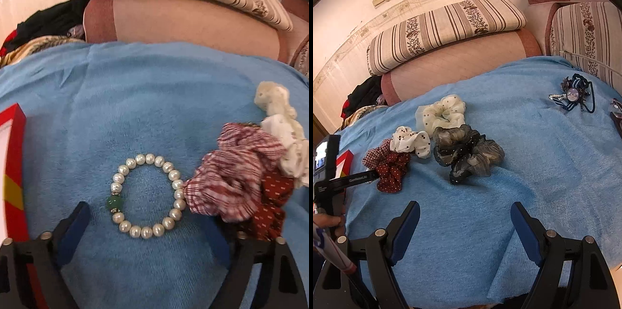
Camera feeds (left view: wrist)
From the look of it, the blue cloth at <145, 107> is 0.170m from the camera.
From where the picture was taken, the red box at <16, 145> is about 0.117m away.
Measured point to point, the red box at <16, 145> and the blue cloth at <145, 107> are 0.156m apart.
